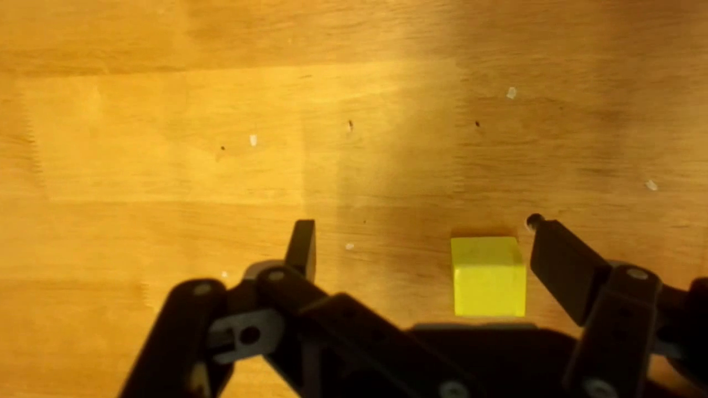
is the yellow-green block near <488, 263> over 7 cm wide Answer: Nope.
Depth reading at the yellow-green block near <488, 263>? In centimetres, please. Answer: Roughly 19.6 cm.
